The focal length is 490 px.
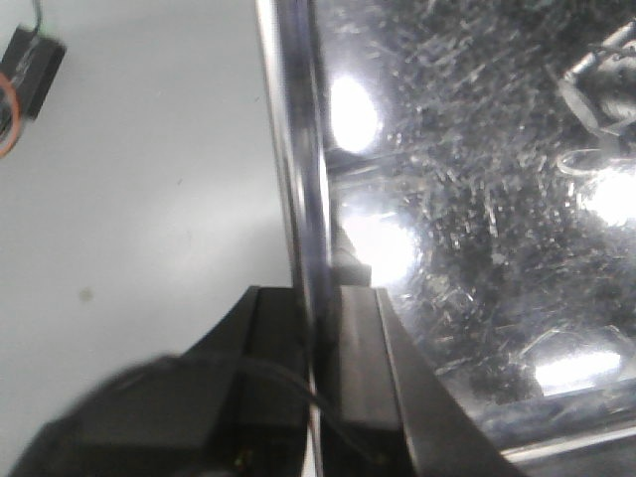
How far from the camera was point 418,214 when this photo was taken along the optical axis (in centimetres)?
17.7

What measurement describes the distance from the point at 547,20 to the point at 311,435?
0.15 meters

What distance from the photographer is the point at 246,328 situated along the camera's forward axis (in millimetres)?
94

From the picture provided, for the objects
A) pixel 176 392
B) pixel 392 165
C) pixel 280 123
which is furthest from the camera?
pixel 392 165

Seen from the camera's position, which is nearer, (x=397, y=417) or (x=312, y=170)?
(x=397, y=417)

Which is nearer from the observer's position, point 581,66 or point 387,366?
point 387,366

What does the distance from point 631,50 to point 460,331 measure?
11.7 centimetres

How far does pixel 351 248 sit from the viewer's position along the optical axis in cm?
17.5

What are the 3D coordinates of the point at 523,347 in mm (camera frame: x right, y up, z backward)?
(83, -50, -189)

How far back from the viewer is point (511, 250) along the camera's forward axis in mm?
181

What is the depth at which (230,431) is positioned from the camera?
6.8cm

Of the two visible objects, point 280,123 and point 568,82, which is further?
point 568,82

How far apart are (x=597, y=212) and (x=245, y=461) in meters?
0.16

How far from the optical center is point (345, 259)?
0.15 metres

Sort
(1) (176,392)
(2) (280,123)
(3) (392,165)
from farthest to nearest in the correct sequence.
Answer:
(3) (392,165) → (2) (280,123) → (1) (176,392)

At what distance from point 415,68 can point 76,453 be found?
0.486 feet

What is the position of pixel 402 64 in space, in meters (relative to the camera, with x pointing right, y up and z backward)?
(0.033, 0.051, -0.165)

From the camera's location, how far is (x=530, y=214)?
179mm

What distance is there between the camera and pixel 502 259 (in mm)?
181

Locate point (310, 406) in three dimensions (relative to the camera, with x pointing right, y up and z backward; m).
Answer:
(0.001, -0.030, -0.076)

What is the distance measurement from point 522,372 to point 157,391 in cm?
16.4

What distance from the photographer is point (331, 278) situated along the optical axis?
10.3 centimetres

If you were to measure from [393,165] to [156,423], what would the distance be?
12.8 cm
